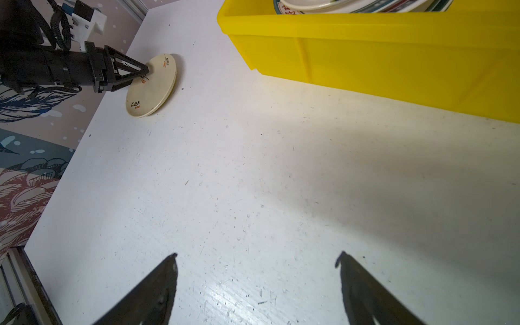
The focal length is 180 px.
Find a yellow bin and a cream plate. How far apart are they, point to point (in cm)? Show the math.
Yellow bin: at (443, 60), depth ≈ 13.7 cm
Cream plate: at (150, 89), depth ≈ 41.4 cm
Offset in the image plane ≈ 39.1 cm
Depth offset = 41.4 - 13.7 = 27.7 cm
Straight-line distance = √(offset in the image plane² + depth offset²) = √(39.1² + 27.7²) = 47.9 cm
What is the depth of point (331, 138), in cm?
22.0
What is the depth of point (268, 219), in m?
0.222
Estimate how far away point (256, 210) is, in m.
0.232
